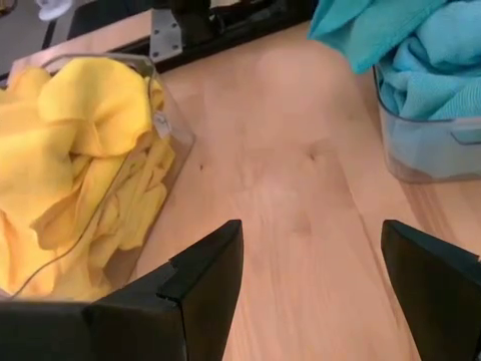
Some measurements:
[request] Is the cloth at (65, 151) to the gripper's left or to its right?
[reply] left
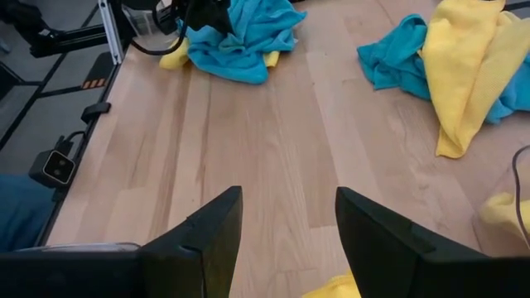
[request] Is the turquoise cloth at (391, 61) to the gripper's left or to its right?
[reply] right
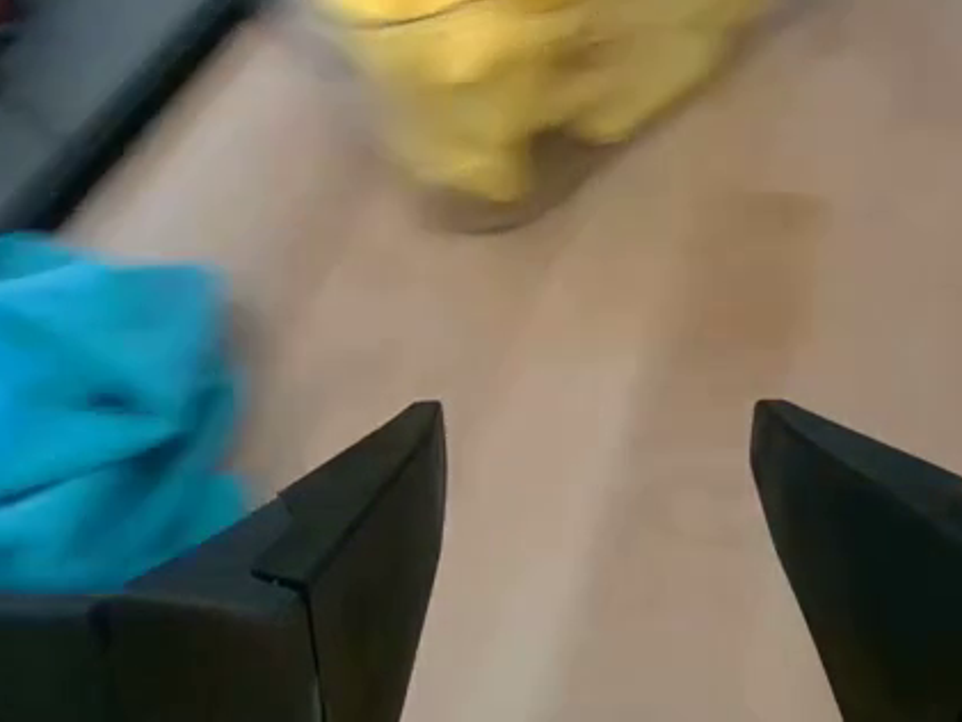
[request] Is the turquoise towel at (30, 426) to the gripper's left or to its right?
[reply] left
